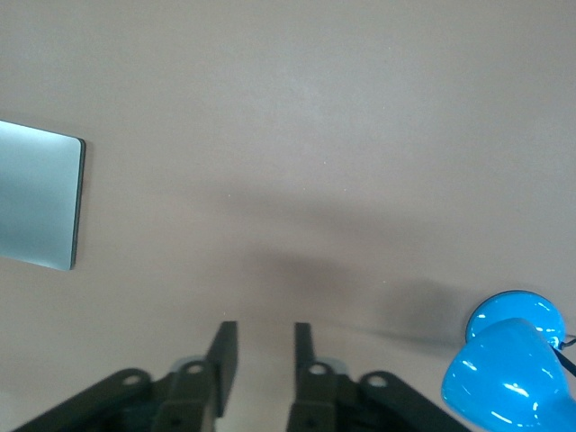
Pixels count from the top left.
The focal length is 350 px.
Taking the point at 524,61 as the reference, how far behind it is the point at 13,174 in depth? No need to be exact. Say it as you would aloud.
three inches
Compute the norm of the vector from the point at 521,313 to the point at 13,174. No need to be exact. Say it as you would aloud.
thirty-one inches
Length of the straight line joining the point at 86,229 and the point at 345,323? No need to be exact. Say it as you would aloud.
seventeen inches
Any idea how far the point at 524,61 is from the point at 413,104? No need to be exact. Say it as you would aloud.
six inches
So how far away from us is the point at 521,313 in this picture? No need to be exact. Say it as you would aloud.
twenty inches
